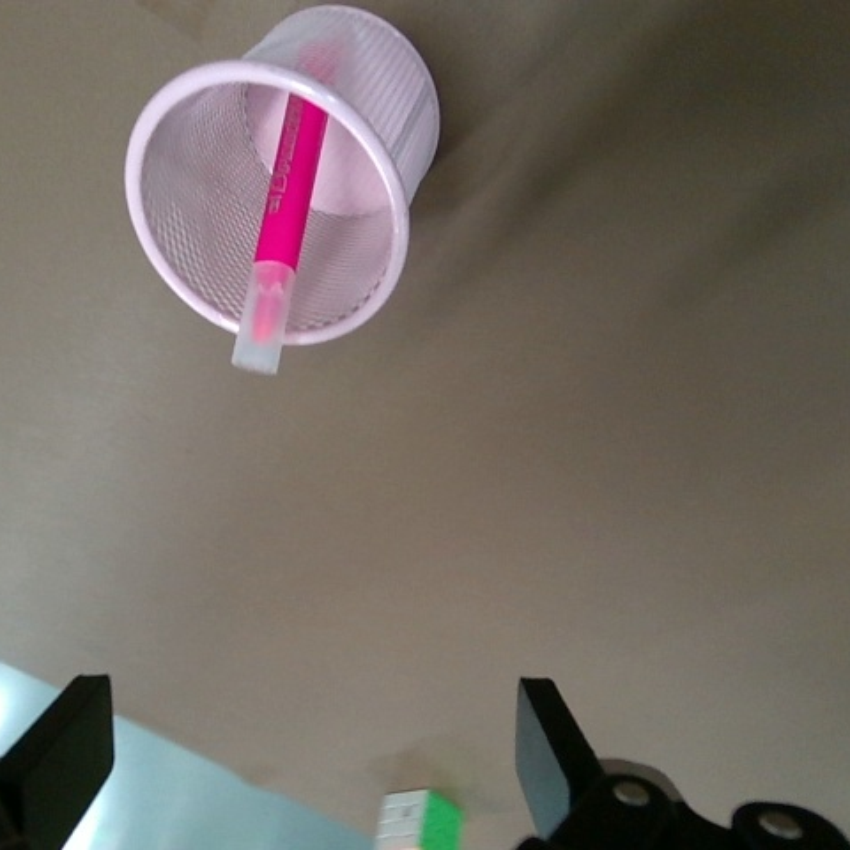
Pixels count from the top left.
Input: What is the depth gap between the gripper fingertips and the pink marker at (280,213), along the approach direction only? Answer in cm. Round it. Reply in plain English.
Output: 6 cm ahead.
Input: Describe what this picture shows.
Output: A pale pink mesh cup holding a bright pink marker sits on a brownish-grey surface, with black gripper fingers, part of a green and white block and a shiny light blue area along the bottom edge.
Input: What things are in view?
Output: Mesh cup, pink marker, green and white block, light blue surface, black gripper fingers
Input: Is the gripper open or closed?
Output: Open
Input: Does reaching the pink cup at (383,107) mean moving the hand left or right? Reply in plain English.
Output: Right, no doubt.
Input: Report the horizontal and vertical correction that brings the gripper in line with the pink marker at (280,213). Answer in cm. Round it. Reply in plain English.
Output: Move 1 cm left and 12 cm up to align with the pink marker at (280,213).
